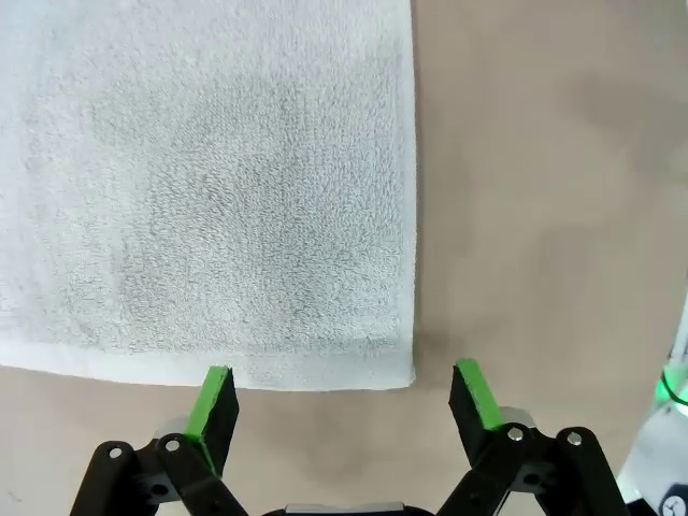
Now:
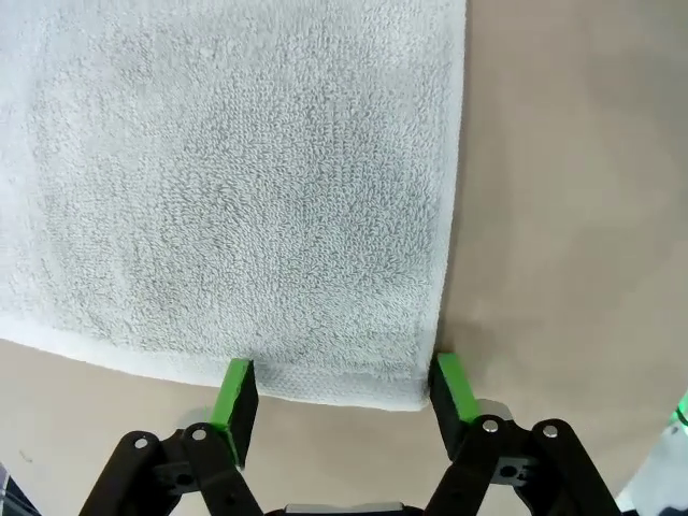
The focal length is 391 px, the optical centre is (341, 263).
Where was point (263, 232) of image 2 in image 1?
[246, 219]
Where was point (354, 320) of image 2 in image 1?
[335, 297]
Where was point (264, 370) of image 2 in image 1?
[252, 360]
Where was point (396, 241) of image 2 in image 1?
[368, 216]
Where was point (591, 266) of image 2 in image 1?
[551, 223]
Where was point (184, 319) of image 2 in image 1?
[172, 315]
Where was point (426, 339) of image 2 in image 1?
[405, 310]
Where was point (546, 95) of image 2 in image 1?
[487, 73]
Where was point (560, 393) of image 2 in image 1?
[544, 356]
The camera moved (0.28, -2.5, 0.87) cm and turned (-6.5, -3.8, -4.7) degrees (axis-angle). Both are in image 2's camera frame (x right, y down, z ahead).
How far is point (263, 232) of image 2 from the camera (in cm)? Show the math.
In image 1: (246, 219)
Lens distortion: small
Without the rotation = (246, 219) rotated by (6.5, 3.8, 4.7) degrees = (277, 168)
Parallax in y = 168 − 232 = -64 px
Pixels from centre = 168 − 263 = -95 px
Depth = (focal length × move down − pixels from centre × move ahead) ÷ parallax = (391 × (-2.5) − (-95) × 0.87) ÷ (-64) = (-977.5 − (-82.65)) ÷ (-64) = -894.85 ÷ (-64) = 14.0 cm
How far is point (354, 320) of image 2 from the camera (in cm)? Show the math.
In image 1: (335, 297)
Lens distortion: small
Without the rotation = (335, 297) rotated by (6.5, 3.8, 4.7) degrees = (360, 253)
Parallax in y = 253 − 320 = -67 px
Pixels from centre = 253 − 263 = -10 px
Depth = (focal length × move down − pixels from centre × move ahead) ÷ parallax = (391 × (-2.5) − (-10) × 0.87) ÷ (-67) = (-977.5 − (-8.7)) ÷ (-67) = -968.8 ÷ (-67) = 14.5 cm
